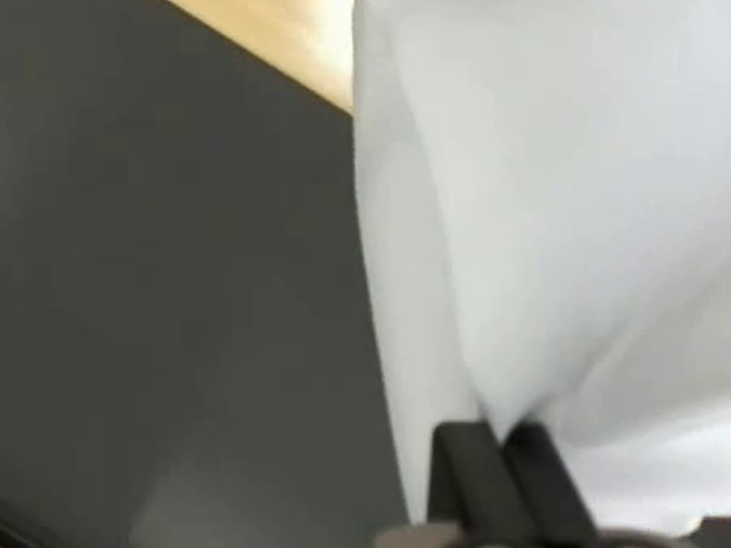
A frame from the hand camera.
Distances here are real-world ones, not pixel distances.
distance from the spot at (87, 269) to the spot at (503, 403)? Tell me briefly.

6.5 feet or so.

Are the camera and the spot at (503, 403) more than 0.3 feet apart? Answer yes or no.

Yes.

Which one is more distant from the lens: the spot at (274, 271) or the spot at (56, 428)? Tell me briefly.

Looks like the spot at (56, 428).

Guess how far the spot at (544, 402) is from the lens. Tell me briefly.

It's roughly 0.6 feet from the lens.

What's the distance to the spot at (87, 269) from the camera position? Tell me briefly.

It's about 6.8 feet away.

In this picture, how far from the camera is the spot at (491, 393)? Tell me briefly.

The depth is 0.5 feet.

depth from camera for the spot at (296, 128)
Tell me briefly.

6.0 feet, roughly.

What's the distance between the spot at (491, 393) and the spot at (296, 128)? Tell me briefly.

Just about 5.5 feet.

